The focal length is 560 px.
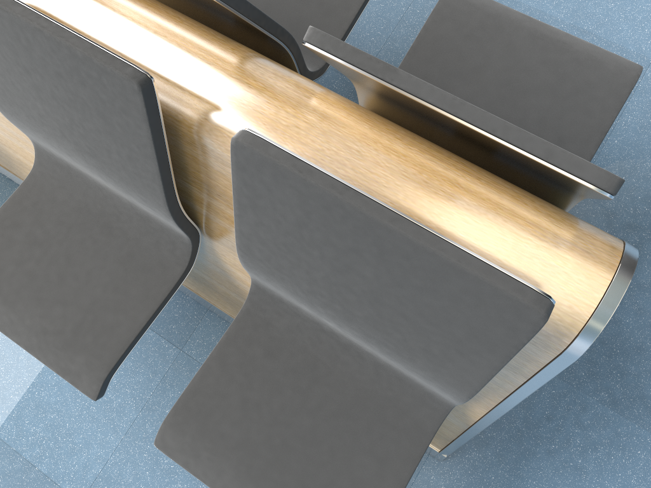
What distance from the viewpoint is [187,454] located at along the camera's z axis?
1174 millimetres

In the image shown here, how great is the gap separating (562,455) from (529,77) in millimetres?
957

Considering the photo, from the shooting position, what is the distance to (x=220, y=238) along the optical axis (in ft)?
4.06

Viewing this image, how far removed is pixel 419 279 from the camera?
783mm

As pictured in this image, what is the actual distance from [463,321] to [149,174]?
24.0 inches

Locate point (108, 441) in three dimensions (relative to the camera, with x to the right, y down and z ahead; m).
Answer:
(-0.62, 0.56, 1.60)

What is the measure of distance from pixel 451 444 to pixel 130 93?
105 cm

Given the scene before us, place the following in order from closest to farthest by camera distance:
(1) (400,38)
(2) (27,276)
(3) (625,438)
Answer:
1. (2) (27,276)
2. (3) (625,438)
3. (1) (400,38)

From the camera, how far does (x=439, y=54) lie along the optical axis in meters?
1.34

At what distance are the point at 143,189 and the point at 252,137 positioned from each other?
0.38m

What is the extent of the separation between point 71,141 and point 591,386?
1.39 meters

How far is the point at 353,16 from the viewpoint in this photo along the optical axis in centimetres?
140

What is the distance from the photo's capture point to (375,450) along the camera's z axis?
115 centimetres

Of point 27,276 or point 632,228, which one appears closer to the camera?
point 27,276

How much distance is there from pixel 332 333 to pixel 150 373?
2.36 ft

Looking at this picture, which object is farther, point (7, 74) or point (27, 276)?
point (27, 276)

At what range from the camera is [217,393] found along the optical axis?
120 cm

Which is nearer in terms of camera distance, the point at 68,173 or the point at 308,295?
the point at 308,295

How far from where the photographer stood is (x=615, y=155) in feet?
5.38

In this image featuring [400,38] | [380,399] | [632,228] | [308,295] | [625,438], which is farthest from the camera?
[400,38]

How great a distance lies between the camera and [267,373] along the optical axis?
1.21 metres

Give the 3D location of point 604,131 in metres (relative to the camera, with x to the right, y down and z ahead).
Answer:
(0.62, -0.25, 1.25)

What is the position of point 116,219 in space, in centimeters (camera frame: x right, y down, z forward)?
(-50, -6, 134)
